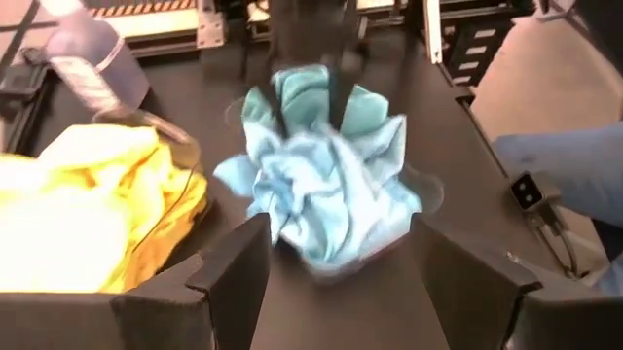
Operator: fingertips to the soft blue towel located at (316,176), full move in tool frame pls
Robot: 8 mm left, 46 mm down, 187 mm forward
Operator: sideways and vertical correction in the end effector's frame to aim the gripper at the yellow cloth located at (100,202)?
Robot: 207 mm left, 64 mm down
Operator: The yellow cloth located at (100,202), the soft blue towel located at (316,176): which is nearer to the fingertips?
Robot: the soft blue towel
